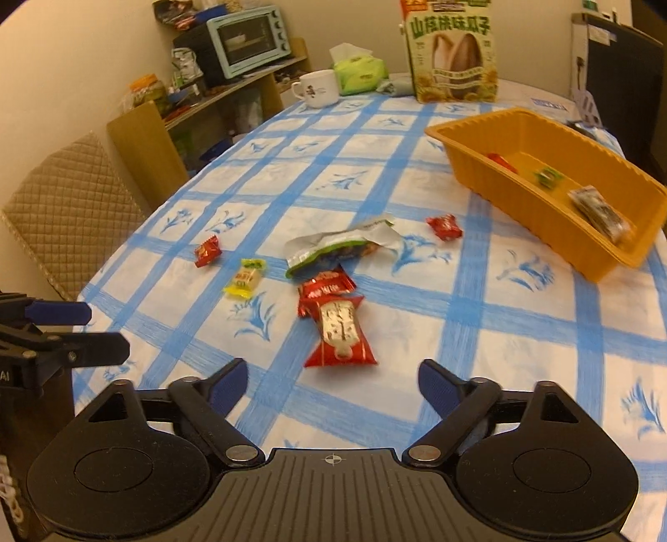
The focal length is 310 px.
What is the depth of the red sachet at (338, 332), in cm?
23.6
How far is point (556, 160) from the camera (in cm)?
33.7
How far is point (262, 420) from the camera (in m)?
0.21
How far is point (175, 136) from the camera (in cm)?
117.6
